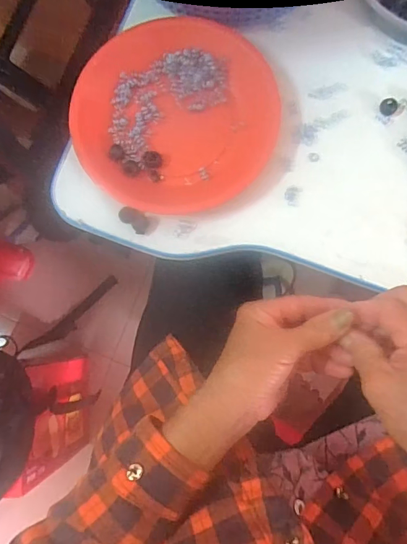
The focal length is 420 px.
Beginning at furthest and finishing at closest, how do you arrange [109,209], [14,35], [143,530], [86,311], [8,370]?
[86,311] → [8,370] → [14,35] → [109,209] → [143,530]

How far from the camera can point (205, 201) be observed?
1.353ft

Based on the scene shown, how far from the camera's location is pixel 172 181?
1.358ft

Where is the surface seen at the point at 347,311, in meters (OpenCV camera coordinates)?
(0.110, 0.030, 0.321)

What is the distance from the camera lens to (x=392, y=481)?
40.7 centimetres

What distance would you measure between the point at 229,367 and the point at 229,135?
228 millimetres

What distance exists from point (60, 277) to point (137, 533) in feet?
2.695

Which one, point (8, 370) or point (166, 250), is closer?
point (166, 250)

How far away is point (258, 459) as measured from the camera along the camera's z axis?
1.204 ft

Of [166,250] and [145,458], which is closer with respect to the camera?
[145,458]

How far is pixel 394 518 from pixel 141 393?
26.5cm

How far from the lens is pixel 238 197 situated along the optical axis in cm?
41.0

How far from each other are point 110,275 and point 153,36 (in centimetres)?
71.0

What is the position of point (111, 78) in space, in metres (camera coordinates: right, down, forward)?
(-0.092, -0.194, 0.424)

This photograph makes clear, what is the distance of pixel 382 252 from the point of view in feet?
1.302

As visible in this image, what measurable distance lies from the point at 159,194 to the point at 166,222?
28mm

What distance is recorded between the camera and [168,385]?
454 millimetres

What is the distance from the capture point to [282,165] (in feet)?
1.339

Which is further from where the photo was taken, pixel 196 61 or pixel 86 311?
pixel 86 311

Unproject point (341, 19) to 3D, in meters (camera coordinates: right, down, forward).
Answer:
(0.140, -0.255, 0.426)

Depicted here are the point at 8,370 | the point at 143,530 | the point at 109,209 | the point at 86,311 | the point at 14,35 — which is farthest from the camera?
the point at 86,311

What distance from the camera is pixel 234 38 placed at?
16.38 inches

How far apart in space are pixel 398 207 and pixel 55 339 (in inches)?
34.60
